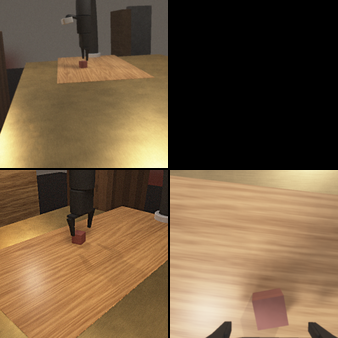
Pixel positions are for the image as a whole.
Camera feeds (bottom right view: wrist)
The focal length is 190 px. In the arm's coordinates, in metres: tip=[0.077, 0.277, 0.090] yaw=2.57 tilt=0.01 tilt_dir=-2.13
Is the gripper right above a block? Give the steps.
Block: pixel (269, 309)
Going straight down, the gripper lands at: (269, 323)
Offset right in the image ≈ 0.000 m
Offset up in the image ≈ 0.012 m
Image right, in the arm's axes = (cos(yaw), sin(yaw)) = (cos(2.57), sin(2.57)) = (-0.841, 0.541)
Image up, in the arm's axes = (-sin(yaw), cos(yaw)) = (-0.541, -0.841)
Move = offset right × image right + offset up × image up = 0.000 × (-0.841, 0.541) + 0.012 × (-0.541, -0.841) = (-0.006, -0.010) m
New position = tip + move = (0.077, 0.277) + (-0.006, -0.010) = (0.071, 0.267) m
Distance to move = √((-0.006)² + (-0.010)²) = 0.012 m
Lined up (within 0.02 m)? 0.012 < 0.02, so yes
